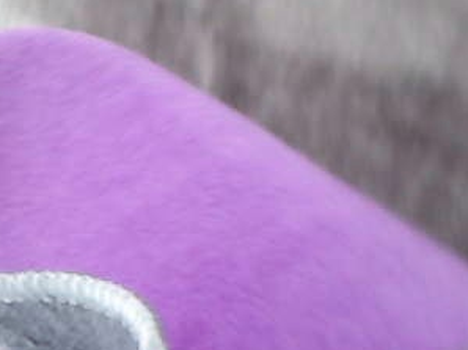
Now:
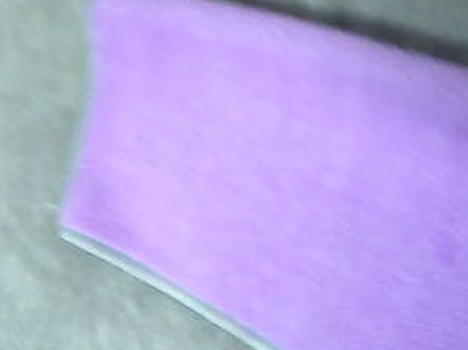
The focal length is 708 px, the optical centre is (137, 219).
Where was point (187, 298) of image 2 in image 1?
out of view
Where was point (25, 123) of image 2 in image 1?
out of view
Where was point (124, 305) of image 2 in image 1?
out of view
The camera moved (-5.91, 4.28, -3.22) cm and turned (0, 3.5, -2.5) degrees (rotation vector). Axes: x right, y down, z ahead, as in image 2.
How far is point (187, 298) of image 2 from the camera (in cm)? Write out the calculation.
In image 1: out of view, so can't triangulate
Estimated depth ≈ 30.3 cm
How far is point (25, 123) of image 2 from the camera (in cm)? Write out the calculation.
In image 1: out of view, so can't triangulate
Estimated depth ≈ 40.5 cm
